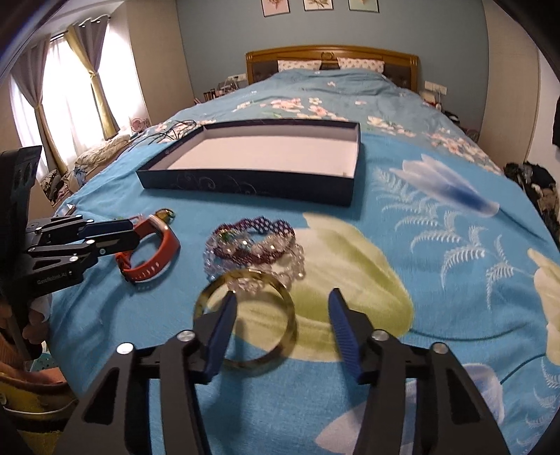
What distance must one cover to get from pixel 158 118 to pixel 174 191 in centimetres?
259.4

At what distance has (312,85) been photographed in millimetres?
1154

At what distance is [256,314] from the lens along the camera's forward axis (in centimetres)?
13.1

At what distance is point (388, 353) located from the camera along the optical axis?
0.062 metres

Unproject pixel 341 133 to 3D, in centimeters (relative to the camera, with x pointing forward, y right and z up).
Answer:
(30.2, 9.6, 17.3)

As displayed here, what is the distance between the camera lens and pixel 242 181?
0.697ft

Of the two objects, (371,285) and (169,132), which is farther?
(169,132)

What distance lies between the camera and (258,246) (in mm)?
170

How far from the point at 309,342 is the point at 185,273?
109 millimetres

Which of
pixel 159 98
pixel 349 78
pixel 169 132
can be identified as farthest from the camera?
pixel 159 98

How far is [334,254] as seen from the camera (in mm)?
157

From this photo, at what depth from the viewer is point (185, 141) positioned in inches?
13.35

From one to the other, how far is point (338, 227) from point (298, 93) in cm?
100.5

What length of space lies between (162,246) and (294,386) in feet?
0.465

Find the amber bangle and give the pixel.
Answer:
(291, 315)

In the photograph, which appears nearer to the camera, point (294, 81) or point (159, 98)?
point (294, 81)

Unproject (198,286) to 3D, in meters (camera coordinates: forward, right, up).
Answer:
(0.150, -0.062, -0.033)

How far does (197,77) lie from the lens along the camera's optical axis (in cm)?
208.2
